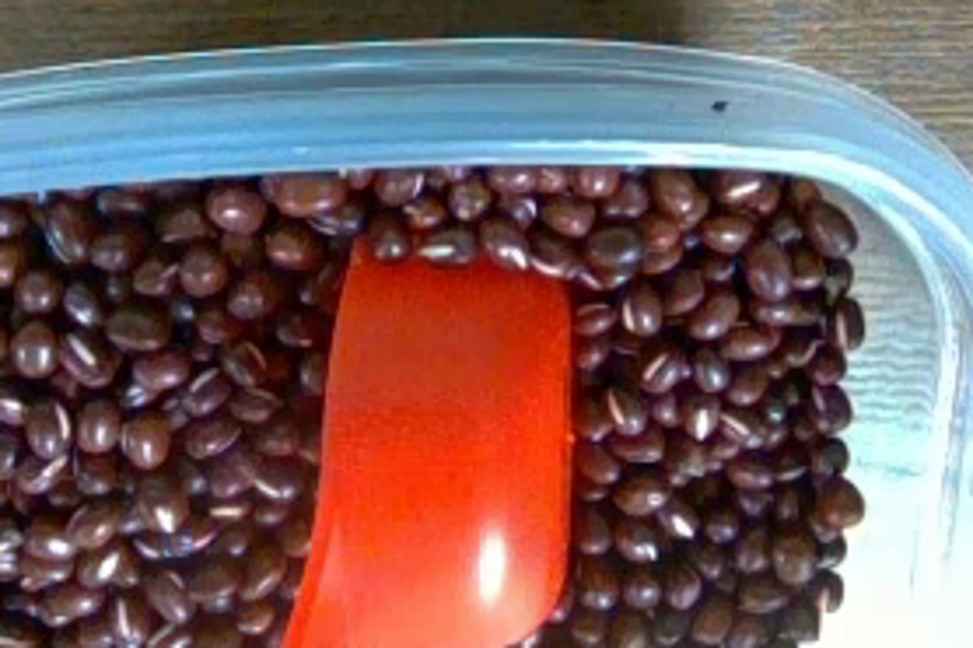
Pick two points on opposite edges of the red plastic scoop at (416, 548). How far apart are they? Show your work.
True size ≈ 3.3 cm
Endpoints: (315, 525), (561, 581)
Size in pixels = √((561 - 315)² + (581 - 525)²) = 252 px
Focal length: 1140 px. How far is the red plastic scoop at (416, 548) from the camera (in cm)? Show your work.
Depth = focal length · true size / size in pixels = 1140 · 3.3 / 252 = 14.9 cm
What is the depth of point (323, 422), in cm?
13.9
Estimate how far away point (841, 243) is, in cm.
15.2
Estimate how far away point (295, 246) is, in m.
0.14
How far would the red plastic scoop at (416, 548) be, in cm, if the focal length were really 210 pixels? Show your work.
Depth = focal length · true size / size in pixels = 210 · 3.3 / 252 = 2.8 cm
